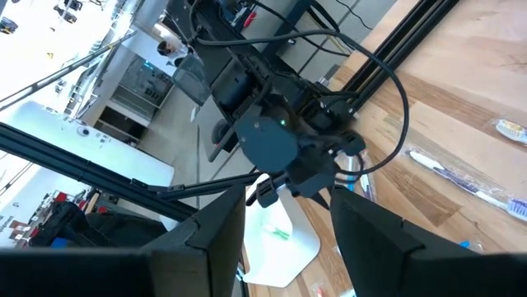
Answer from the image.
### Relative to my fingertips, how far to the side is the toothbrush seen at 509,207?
right: 25.9 centimeters

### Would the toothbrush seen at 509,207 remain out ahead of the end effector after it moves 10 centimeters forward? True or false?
true

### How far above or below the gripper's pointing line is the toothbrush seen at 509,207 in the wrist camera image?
down: 10.5 centimeters

